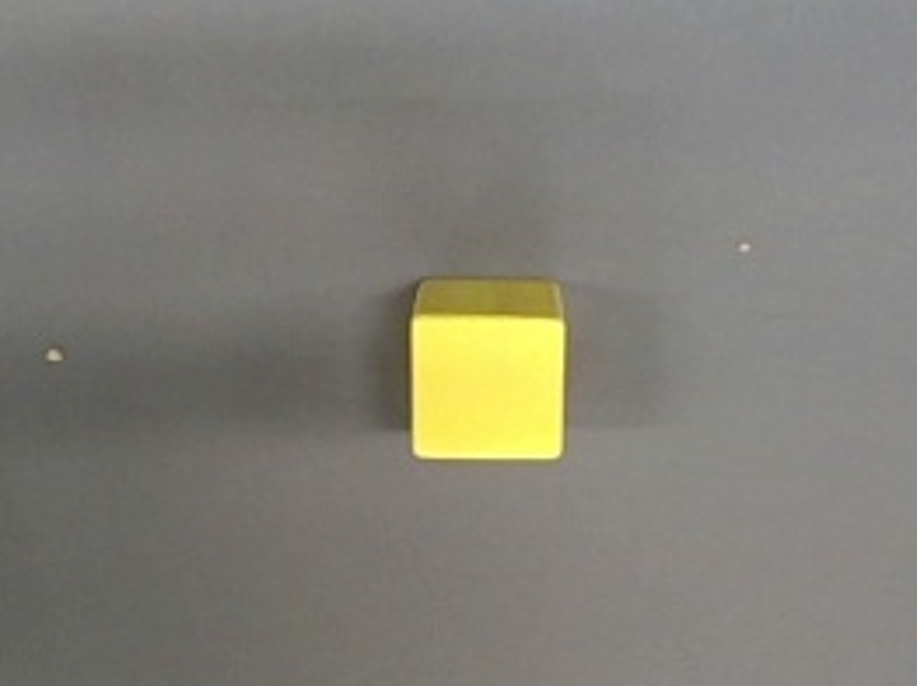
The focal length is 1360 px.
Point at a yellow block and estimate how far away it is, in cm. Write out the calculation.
Position in the image: (481, 334)
Edge pixels: (488, 281), (488, 456)
Span in pixels = 456 - 281 = 175 px
Physical span ≈ 6.0 cm
Depth = focal length · physical span / span in pixels = 1360 · 6.0 / 175 = 46.6 cm
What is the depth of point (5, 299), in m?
0.476
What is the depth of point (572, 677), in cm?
52.8
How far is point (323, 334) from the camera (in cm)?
48.3
